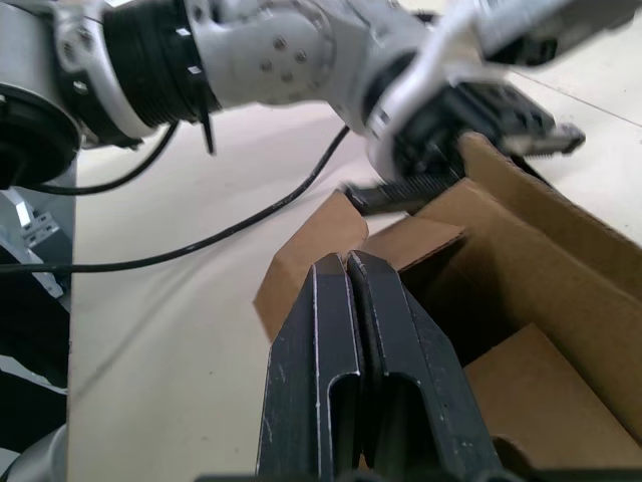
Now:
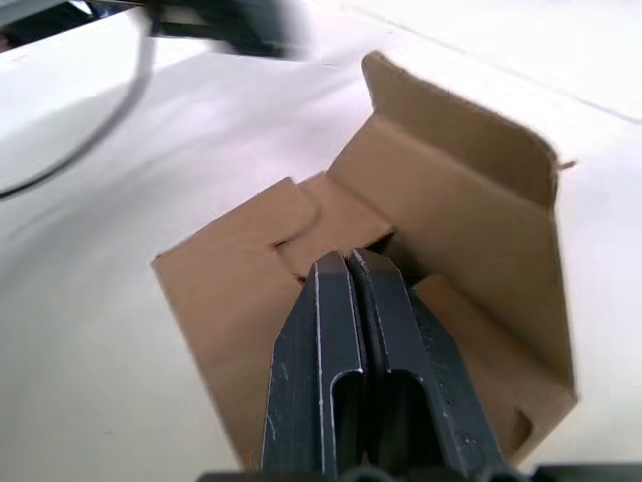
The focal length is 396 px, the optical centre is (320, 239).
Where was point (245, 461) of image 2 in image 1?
on the gripper
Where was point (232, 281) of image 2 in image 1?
hidden
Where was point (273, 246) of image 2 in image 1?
hidden
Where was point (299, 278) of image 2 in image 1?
hidden
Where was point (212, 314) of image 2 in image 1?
hidden
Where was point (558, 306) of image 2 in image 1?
on the gripper
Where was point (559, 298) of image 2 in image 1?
on the gripper
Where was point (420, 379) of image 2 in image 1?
on the gripper
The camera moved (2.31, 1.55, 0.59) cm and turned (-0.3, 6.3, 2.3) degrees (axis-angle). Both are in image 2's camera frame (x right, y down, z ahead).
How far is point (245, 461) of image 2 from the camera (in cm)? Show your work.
Same point in image 1: it moves with the camera, so can't triangulate
Depth by eye ≈ 8.2 cm
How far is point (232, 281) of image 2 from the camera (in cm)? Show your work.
Same point in image 1: hidden, so can't triangulate
Depth by eye ≈ 11.3 cm
